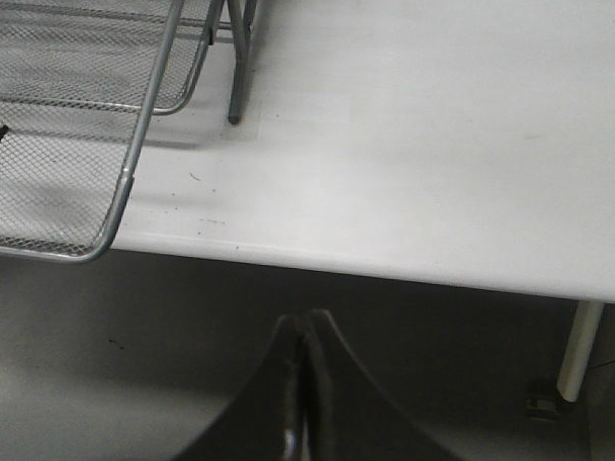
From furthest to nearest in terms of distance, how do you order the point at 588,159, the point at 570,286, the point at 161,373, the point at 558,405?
the point at 161,373 → the point at 558,405 → the point at 588,159 → the point at 570,286

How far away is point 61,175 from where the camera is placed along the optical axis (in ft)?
1.313

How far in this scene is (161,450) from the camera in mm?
979

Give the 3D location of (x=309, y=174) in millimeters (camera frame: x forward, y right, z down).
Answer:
(394, 1, -45)

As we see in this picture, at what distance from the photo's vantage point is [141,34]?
0.439m

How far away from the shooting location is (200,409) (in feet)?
3.287

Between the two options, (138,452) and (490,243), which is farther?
(138,452)

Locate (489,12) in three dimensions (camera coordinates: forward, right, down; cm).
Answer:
(45.4, 16.5, -19.8)

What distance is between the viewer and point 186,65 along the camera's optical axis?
1.253 ft

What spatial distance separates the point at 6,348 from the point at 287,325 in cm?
118.8

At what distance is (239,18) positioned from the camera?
0.392m

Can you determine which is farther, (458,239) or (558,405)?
(558,405)

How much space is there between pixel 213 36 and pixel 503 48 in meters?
0.252

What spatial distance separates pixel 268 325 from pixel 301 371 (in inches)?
38.28

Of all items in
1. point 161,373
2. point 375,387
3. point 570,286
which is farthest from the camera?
point 161,373

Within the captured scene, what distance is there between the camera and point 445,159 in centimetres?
39.6

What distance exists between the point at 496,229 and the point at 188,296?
816 mm

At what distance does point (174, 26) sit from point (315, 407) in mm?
280

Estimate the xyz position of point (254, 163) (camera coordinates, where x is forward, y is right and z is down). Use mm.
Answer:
(399, -43, -54)

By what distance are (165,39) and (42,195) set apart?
7.03 inches

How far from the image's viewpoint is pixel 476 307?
3.000 feet

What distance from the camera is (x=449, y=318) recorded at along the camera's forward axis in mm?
1007

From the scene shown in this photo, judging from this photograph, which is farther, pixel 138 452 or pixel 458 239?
pixel 138 452
